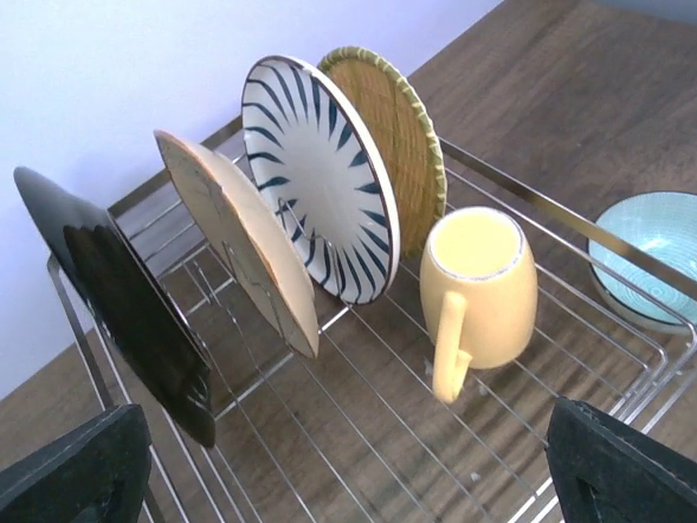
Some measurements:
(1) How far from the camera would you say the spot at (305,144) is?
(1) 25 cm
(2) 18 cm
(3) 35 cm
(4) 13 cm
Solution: 3
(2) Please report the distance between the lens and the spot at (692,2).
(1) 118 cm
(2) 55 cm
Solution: 2
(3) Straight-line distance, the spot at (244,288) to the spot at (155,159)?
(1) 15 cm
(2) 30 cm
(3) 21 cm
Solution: 1
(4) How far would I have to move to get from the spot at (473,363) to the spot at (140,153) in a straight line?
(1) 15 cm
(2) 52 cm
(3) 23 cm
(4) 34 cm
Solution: 4
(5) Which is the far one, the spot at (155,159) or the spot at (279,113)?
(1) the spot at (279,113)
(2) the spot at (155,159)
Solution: 2
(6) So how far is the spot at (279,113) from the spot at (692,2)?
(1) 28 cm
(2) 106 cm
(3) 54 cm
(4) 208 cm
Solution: 3
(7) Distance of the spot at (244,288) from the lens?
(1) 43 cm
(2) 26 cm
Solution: 1
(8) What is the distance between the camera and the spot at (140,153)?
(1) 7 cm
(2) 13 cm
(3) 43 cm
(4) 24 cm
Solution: 3
